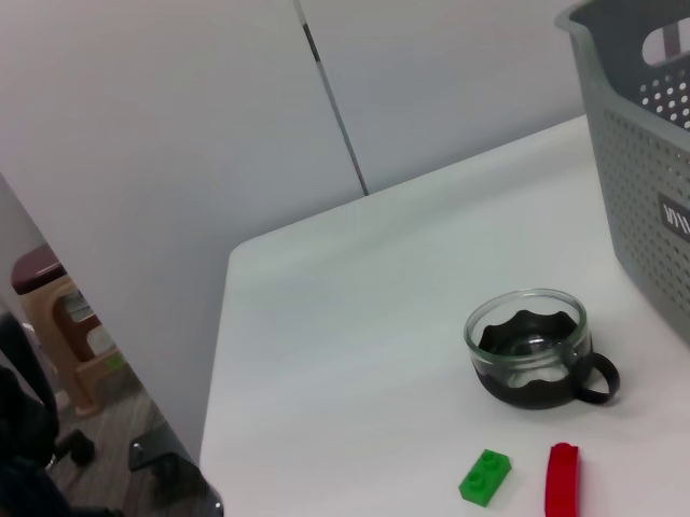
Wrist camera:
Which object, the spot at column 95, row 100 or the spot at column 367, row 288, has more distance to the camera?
the spot at column 95, row 100
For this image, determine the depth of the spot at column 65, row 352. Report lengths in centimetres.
205.1 cm
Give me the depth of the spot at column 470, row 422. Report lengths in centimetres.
42.4 cm
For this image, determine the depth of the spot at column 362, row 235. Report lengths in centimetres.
71.9 cm
